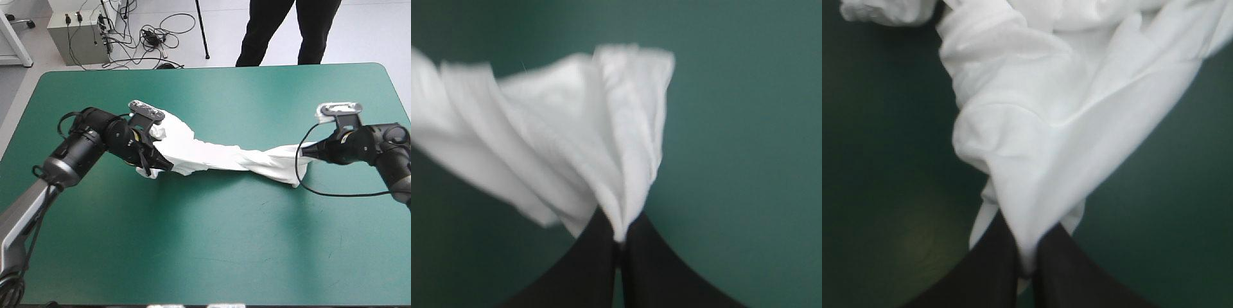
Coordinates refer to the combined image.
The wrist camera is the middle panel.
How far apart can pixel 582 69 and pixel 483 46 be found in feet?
0.274

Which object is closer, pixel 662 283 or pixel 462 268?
pixel 662 283

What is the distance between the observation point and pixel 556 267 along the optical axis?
0.075 m

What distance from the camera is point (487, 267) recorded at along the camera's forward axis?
0.804 feet

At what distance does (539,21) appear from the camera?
0.257 metres

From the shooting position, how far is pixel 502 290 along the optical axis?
242mm

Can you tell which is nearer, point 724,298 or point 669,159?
point 724,298

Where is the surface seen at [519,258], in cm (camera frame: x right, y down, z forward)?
(-7.4, 9.2, 24.5)

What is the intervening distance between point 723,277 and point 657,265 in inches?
7.59

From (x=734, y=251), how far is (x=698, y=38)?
0.548 feet

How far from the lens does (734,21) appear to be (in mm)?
252

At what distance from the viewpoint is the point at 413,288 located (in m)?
0.245

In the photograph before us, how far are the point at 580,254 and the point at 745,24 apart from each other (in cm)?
23.6

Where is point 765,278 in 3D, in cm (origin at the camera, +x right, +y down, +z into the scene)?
(11.2, 10.4, 23.9)

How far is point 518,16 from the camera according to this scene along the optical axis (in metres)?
0.258

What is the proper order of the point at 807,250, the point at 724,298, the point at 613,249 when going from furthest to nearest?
the point at 807,250 → the point at 613,249 → the point at 724,298

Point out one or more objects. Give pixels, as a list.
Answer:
- T-shirt (571, 128)

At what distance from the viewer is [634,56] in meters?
0.254
